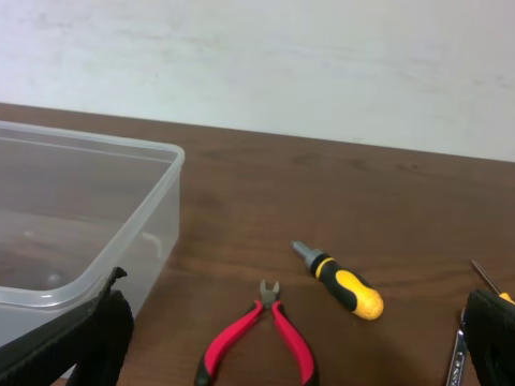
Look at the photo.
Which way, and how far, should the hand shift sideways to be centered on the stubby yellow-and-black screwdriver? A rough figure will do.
4 centimeters to the right.
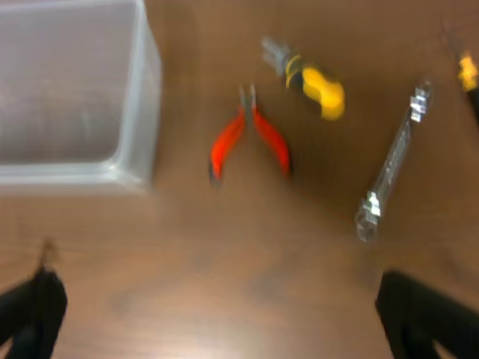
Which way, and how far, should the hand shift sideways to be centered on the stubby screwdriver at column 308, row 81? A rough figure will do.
9 centimeters to the right.
